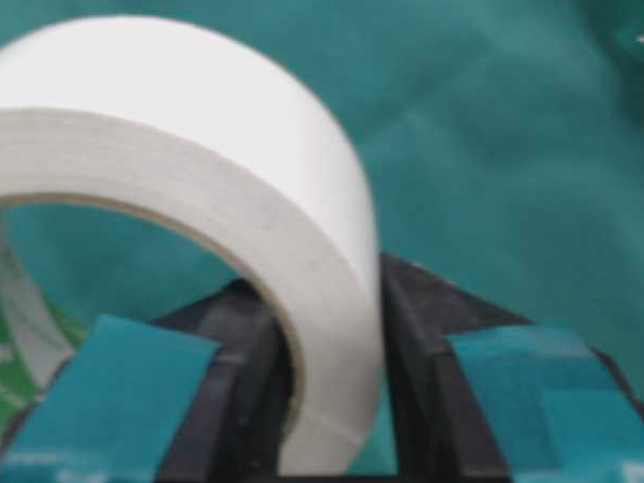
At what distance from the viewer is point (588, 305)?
35.0 cm

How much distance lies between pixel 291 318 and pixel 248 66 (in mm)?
45

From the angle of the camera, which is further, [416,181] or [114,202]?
[416,181]

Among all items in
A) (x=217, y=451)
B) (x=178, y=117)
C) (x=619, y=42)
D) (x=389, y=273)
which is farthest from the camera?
(x=619, y=42)

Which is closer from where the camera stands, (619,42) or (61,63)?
(61,63)

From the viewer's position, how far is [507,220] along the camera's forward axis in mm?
356

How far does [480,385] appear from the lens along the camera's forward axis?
3.12 inches

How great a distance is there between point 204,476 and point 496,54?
0.331 meters

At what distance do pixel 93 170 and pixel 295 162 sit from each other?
0.101 ft

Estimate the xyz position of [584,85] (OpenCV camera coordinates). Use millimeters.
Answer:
(134, -80, 349)

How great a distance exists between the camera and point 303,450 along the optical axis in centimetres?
13.3

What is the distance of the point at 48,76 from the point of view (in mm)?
103

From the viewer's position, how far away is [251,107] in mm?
111

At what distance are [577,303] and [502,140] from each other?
0.303 ft

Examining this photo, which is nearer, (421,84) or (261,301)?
(261,301)

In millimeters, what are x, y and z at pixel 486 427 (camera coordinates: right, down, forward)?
(17, 20, 72)

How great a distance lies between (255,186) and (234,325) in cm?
2.1

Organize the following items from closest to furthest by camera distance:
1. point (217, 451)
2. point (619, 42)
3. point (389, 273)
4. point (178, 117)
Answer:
point (217, 451)
point (178, 117)
point (389, 273)
point (619, 42)

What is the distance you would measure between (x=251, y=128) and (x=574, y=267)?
283 mm

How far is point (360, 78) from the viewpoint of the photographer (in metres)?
0.367

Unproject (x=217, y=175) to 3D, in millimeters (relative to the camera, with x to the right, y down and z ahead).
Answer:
(-15, -10, 100)

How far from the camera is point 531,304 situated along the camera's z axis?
1.164 ft

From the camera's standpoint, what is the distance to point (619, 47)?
34.5 cm
